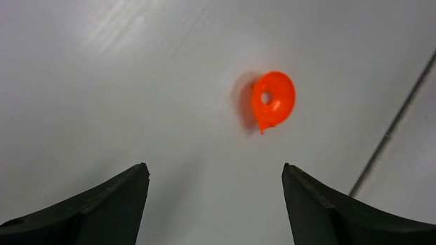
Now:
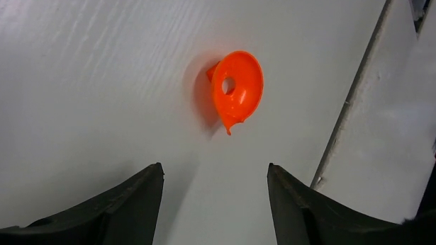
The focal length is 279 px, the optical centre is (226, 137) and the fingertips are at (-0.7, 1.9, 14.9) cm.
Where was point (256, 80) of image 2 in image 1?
[290, 95]
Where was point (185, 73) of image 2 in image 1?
[236, 83]
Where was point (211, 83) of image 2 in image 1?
[252, 93]
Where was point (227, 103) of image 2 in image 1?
[263, 110]
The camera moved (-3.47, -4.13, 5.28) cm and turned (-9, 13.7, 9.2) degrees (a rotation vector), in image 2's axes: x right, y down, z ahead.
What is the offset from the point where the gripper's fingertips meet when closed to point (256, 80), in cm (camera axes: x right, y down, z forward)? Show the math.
Match in image 1: (290, 95)
Lens distortion: small
With the camera's turn undone = (290, 95) rotated by (9, -13.7, -9.2) degrees = (212, 46)
Disparity in x = 212 - 256 = -44 px
Pixels from centre = 212 - 226 = -14 px
Depth = (focal length * move right - pixels from centre * move ahead) / disparity = (279 * (-3.47) - (-14) * 5.28) / (-44) = (-968.13 - (-73.92)) / (-44) = -894.21 / (-44) = 20.3 cm
Right of the camera = (x - centre x) * depth / focal length = (256 - 226) * 20.3 / 279 = 2.2 cm
Down from the camera = (y - centre y) * depth / focal length = (80 - 137) * 20.3 / 279 = -4.1 cm
From the fingertips = (right, down, depth) - fingertips = (2.2, -4.1, 20.3) - (-0.7, 1.9, 14.9) = (2.9, -6.0, 5.4) cm
Between the fingers? no
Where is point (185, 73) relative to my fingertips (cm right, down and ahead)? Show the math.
Match in image 1: (236, 83)
Lens distortion: small
With the camera's turn undone = (236, 83) rotated by (9, -13.7, -9.2) degrees = (154, 38)
Disparity in y = 38 - 73 = -35 px
Pixels from centre = 38 - 137 = -99 px
Depth = (focal length * move down - pixels from centre * move ahead) / disparity = (279 * (-4.13) - (-99) * 5.28) / (-35) = (-1152.27 - (-522.72)) / (-35) = -629.55 / (-35) = 18.0 cm
Right of the camera = (x - centre x) * depth / focal length = (185 - 226) * 18.0 / 279 = -2.6 cm
Down from the camera = (y - centre y) * depth / focal length = (73 - 137) * 18.0 / 279 = -4.1 cm
From the fingertips = (right, down, depth) - fingertips = (-2.6, -4.1, 18.0) - (-0.7, 1.9, 14.9) = (-1.9, -6.0, 3.1) cm
Between the fingers? no
